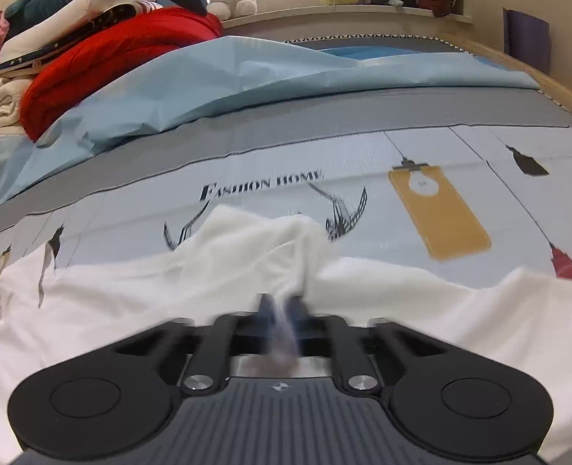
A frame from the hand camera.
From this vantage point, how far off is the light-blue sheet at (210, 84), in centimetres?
43.4 cm
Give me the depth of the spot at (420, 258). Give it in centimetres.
18.5 cm
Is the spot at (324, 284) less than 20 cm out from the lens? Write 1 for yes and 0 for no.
1
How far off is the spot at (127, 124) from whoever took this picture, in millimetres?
453 mm
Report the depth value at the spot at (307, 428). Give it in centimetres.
4.3 cm
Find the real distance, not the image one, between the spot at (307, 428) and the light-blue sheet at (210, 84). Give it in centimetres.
51.1 cm
